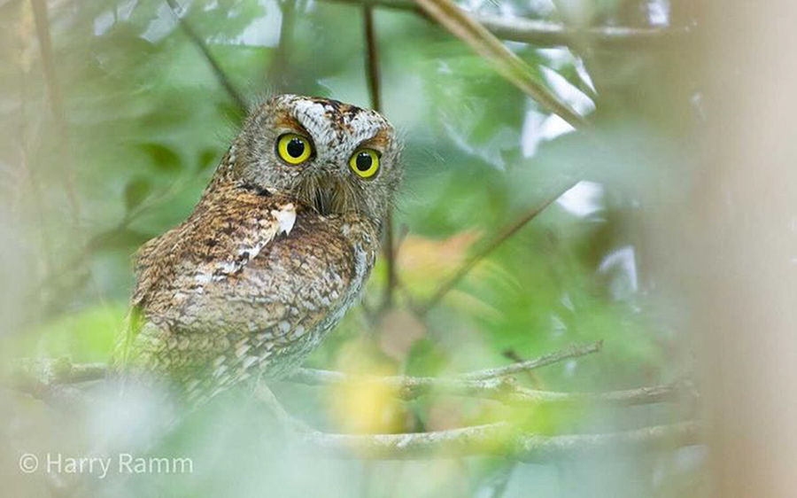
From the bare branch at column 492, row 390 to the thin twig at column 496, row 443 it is 2.3 centimeters.
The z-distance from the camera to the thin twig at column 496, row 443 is 56.4 centimeters.
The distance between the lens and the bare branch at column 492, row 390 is 56.7 centimeters.
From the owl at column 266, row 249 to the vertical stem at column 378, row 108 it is 8.2 centimeters.
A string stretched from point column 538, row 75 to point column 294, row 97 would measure 11.2 centimeters.
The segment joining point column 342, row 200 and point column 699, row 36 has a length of 17.8 centimeters.
